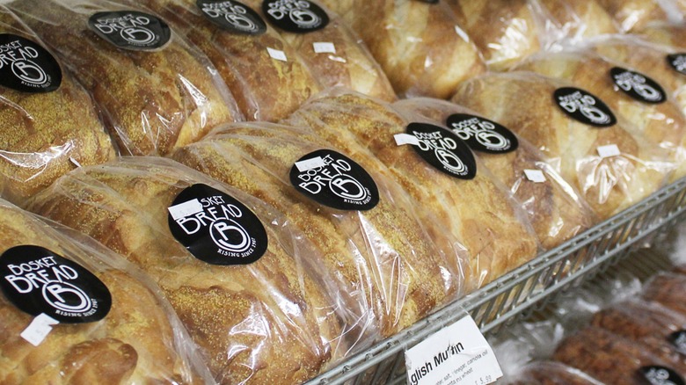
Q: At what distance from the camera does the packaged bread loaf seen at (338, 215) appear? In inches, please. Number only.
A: 33.2
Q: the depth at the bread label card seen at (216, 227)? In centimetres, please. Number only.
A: 75.3
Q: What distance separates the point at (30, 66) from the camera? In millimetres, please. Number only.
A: 862
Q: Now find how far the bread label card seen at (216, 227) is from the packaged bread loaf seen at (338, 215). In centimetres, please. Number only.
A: 12.6
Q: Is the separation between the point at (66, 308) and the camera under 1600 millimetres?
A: Yep.
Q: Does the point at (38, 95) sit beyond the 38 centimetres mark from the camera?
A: Yep.
